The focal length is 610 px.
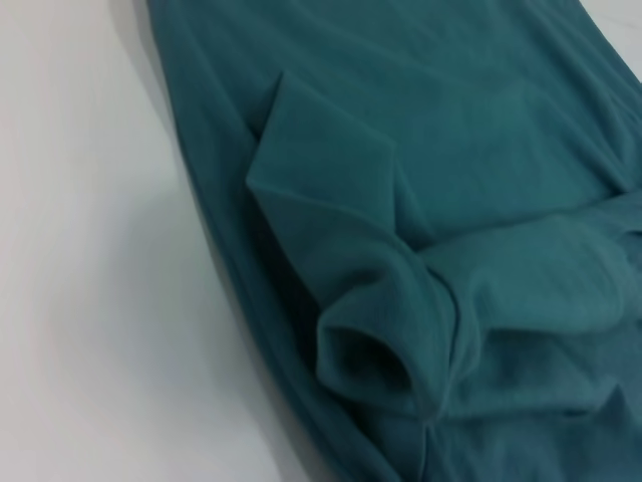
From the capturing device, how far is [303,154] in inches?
9.18

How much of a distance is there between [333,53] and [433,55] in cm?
7.9

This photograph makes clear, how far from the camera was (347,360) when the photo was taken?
0.597 ft

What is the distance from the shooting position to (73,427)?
0.163 m

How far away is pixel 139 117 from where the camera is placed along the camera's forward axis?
22.5cm

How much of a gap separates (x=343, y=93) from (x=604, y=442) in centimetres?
19.5

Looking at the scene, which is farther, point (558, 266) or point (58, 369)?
point (558, 266)

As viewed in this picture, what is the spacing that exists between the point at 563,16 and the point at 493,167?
0.722ft

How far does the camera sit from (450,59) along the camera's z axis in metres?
0.359

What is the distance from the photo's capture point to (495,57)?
400 mm

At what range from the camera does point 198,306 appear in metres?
0.200

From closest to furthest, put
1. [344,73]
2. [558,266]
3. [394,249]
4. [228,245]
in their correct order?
[394,249], [228,245], [558,266], [344,73]

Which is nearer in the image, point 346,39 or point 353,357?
point 353,357

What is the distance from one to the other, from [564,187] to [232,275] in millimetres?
240

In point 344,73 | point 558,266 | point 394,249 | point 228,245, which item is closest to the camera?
point 394,249

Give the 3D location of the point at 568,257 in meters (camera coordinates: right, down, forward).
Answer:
(0.107, 0.005, 0.259)

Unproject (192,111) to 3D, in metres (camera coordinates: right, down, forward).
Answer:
(-0.046, -0.050, 0.231)

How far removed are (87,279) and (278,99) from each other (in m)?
0.102

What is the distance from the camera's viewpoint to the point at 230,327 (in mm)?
202

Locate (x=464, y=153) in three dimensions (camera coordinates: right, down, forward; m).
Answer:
(0.081, -0.049, 0.328)

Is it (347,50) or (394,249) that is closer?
(394,249)

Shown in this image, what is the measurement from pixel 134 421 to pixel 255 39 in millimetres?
181

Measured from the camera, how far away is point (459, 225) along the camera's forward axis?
0.293 meters
